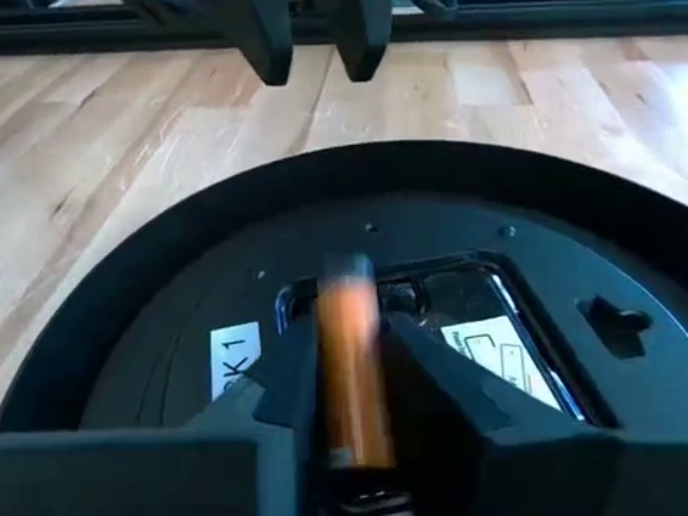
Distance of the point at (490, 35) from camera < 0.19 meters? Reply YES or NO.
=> NO.
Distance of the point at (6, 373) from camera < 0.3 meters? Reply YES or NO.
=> YES.
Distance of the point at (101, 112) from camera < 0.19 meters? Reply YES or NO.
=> NO.
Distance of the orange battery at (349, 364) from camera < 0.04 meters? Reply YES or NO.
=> NO.
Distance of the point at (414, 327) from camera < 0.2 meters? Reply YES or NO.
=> YES.
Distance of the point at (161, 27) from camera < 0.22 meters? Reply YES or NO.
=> NO.
